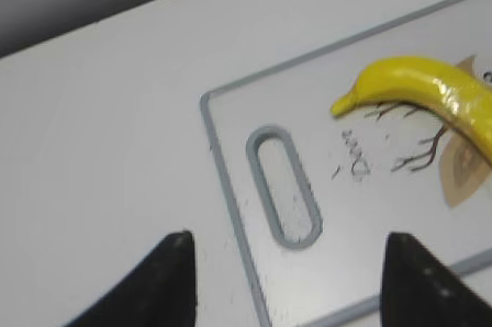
Which side of the fingers is the banana at (433,85) on, and how far over?
Options: 11.6 cm to the right | 11.6 cm to the left
11.6 cm to the right
remaining TCP advance to the banana at (433,85)?
Options: 30.3 cm | 62.8 cm
30.3 cm
